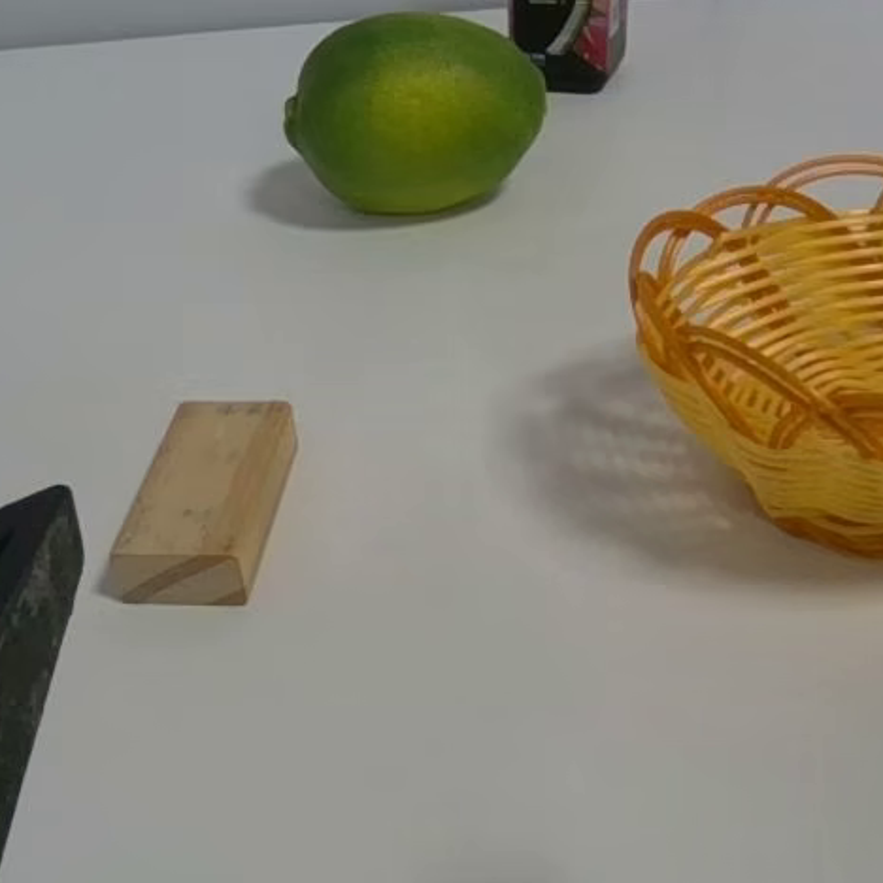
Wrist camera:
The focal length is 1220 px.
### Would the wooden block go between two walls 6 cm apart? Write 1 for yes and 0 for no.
1

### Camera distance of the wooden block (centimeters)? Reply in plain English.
From the lens, the wooden block is about 28.9 cm away.

